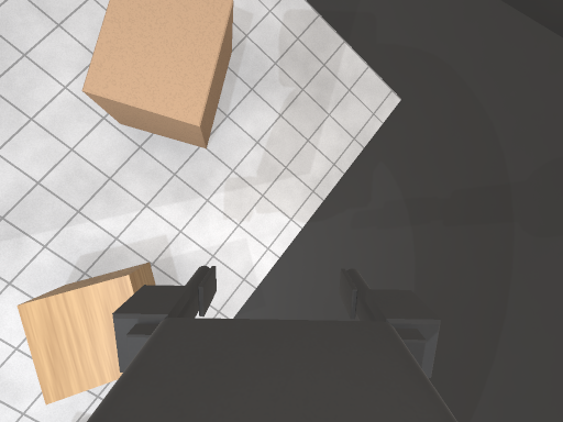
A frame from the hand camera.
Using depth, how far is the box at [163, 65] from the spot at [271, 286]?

approx 6.5 inches

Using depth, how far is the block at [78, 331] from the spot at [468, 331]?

approx 12.5 inches

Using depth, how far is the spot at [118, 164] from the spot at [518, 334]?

approx 15.9 inches

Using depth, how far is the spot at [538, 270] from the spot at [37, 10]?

approx 19.3 inches

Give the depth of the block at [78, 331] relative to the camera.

Depth: 5.3 inches.

